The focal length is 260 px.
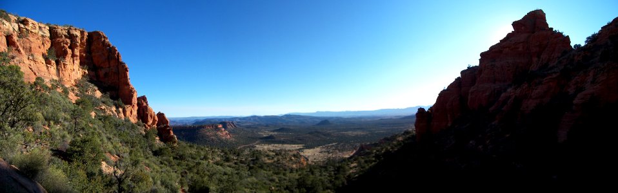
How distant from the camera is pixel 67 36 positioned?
30250 mm

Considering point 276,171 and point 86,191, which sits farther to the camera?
point 276,171

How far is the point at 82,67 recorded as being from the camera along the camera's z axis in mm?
31984

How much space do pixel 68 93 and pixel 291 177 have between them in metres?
28.1

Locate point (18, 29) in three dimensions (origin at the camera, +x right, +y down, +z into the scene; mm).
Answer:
(-27639, -6411, 24594)

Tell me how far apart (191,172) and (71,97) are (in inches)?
555

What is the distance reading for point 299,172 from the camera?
43.6 meters

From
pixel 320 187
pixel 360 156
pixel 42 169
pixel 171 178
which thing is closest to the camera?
pixel 42 169

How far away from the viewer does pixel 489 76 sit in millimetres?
31594

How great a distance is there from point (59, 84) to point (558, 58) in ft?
162

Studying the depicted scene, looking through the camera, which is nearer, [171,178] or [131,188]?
[131,188]

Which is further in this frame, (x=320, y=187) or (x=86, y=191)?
(x=320, y=187)

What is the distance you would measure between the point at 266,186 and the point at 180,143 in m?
16.1

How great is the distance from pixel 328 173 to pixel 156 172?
88.6ft

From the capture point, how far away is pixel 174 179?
23.9 m

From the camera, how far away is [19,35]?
79.6ft

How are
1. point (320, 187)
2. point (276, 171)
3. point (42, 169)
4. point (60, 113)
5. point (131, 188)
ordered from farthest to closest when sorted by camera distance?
point (276, 171)
point (320, 187)
point (60, 113)
point (131, 188)
point (42, 169)

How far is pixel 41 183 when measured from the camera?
10383 millimetres

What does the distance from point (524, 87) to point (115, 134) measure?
39.9 meters

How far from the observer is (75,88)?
28.4 metres

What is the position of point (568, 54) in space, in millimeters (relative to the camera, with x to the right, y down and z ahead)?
(23737, -3863, 23641)

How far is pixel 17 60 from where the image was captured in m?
22.0

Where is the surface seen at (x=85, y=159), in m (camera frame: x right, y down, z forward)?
(-13.56, 3.85, 15.69)
